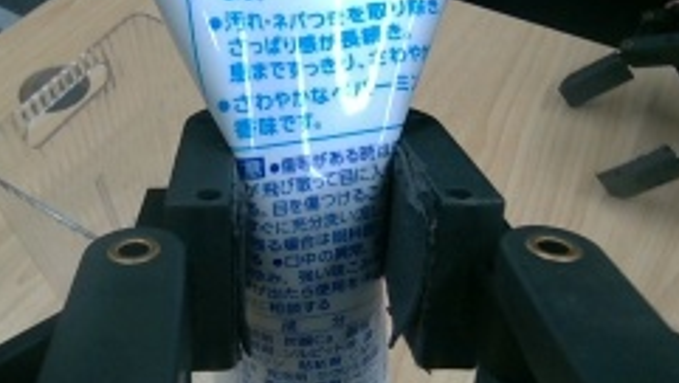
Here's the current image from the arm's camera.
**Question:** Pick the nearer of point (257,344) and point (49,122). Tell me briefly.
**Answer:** Of point (257,344) and point (49,122), the one in front from the camera's view is point (257,344).

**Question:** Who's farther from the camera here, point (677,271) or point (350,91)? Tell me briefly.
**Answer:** Out of point (677,271) and point (350,91), the one further from the camera is point (677,271).

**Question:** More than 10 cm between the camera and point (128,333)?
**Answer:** Nope

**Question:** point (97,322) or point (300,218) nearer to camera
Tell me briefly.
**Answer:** Out of point (97,322) and point (300,218), closest to the camera is point (97,322).

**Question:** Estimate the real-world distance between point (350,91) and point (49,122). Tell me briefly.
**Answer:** The 3D distance between point (350,91) and point (49,122) comes to 20.0 cm.

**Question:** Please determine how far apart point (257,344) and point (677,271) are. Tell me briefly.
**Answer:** The Euclidean distance from point (257,344) to point (677,271) measures 32.4 cm.

